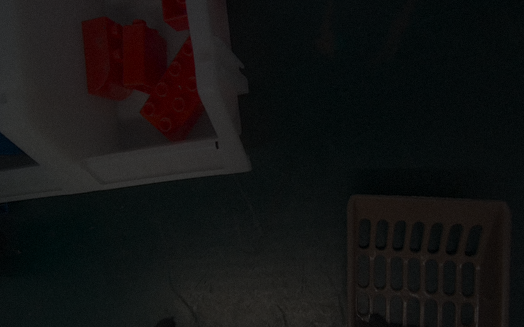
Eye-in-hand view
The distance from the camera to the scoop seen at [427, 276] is 8 in.
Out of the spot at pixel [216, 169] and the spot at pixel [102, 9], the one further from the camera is the spot at pixel [102, 9].
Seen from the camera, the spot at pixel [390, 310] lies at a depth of 8 in.
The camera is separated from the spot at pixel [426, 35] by 8 in.
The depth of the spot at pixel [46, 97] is 7 in.
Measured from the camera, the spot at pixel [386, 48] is 8 in away.
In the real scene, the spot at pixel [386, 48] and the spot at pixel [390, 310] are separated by 7 in, point to point.
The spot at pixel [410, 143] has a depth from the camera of 8 in.
